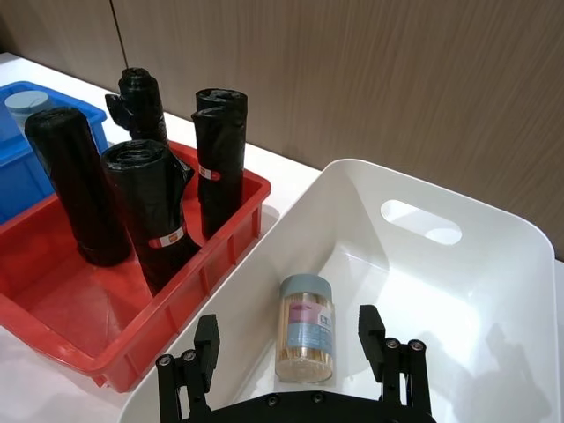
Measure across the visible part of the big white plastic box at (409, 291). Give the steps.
Real size ≈ 22.6 cm
Edges: (227, 280), (554, 300)
Size in the image = √((554 − 227)² + (300 − 280)²) = 328 px
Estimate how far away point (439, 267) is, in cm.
36.4
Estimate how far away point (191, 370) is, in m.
0.135
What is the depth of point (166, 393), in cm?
12.6
